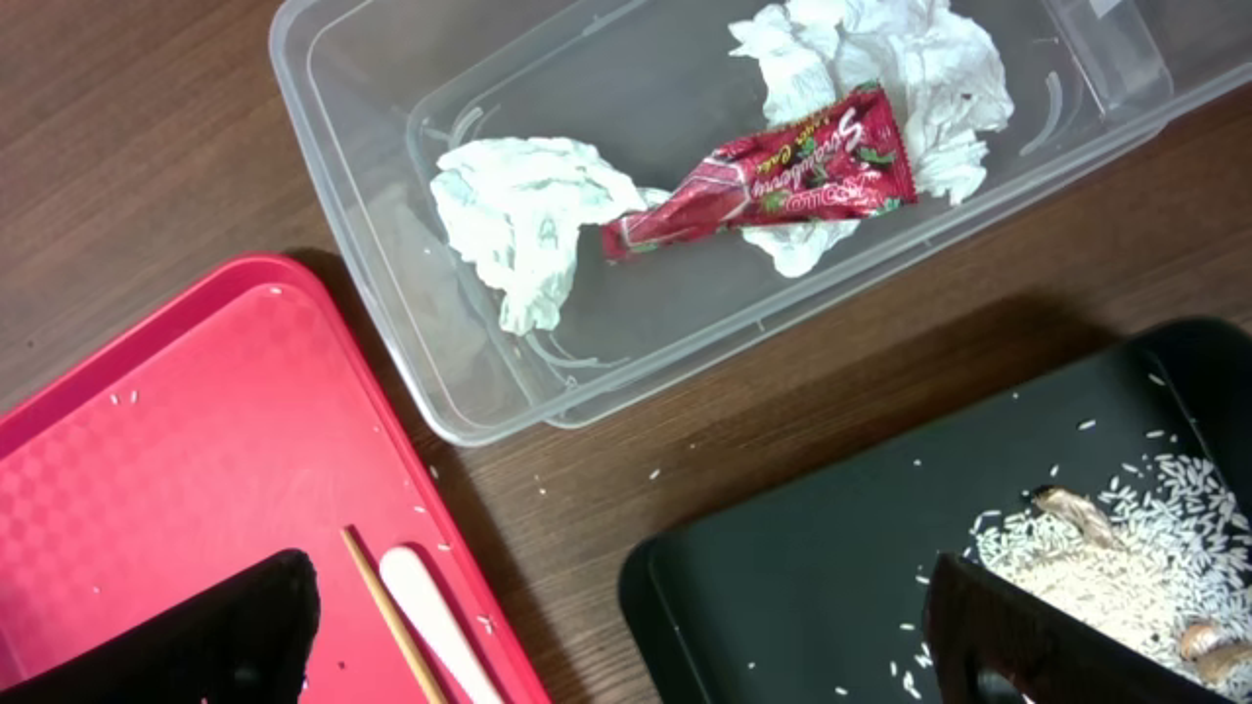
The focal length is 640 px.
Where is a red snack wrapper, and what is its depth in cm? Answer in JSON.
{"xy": [818, 169], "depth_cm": 27.0}
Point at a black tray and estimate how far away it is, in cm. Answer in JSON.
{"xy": [771, 595], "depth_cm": 29.9}
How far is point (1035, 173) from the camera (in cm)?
28.3
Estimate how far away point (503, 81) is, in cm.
32.6
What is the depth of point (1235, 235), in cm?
27.6
